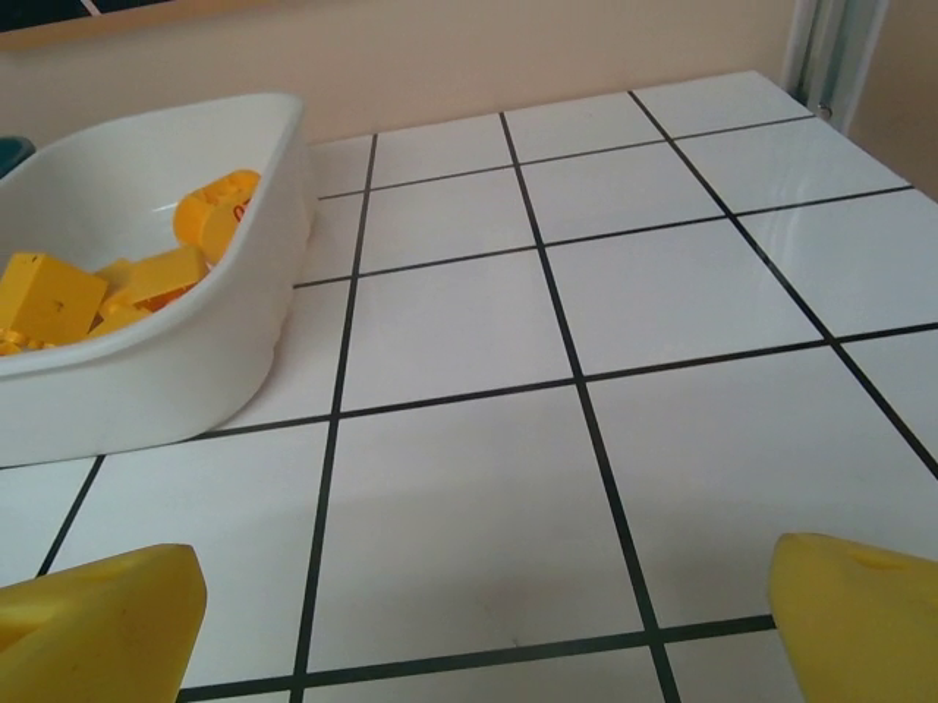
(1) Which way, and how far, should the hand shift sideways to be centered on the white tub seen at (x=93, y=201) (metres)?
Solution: Around 0.239 metres left.
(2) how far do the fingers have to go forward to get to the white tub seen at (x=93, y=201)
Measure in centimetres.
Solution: About 29.7 centimetres, forward only.
